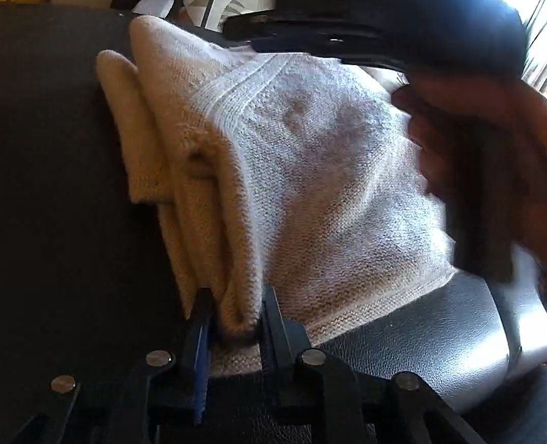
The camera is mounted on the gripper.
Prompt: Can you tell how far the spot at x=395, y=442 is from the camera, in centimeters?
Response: 5.6cm

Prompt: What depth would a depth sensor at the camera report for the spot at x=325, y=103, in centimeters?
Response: 22.3cm

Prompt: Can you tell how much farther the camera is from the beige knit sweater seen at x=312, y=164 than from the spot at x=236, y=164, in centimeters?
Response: 6.0cm

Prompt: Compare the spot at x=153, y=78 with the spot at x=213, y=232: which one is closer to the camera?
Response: The spot at x=213, y=232

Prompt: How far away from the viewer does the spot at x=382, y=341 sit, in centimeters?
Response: 16.1cm

